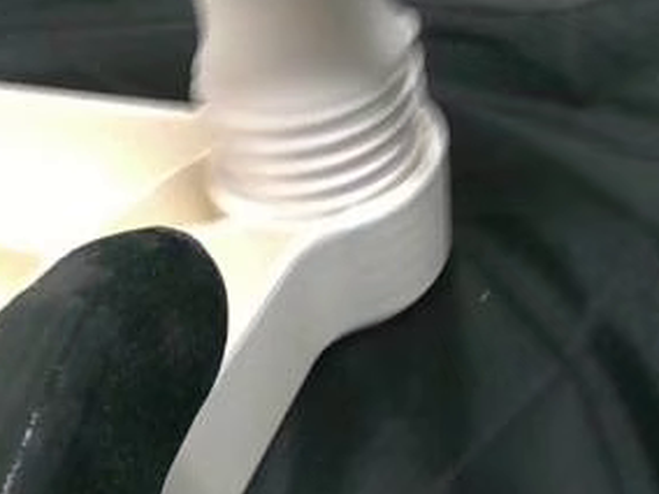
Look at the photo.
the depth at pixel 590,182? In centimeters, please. 23.7 cm
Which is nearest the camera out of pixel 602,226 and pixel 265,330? Pixel 265,330
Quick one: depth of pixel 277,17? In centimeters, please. 17.4 cm
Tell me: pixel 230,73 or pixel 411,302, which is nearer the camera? Pixel 230,73
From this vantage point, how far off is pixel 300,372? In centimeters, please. 20.0 cm
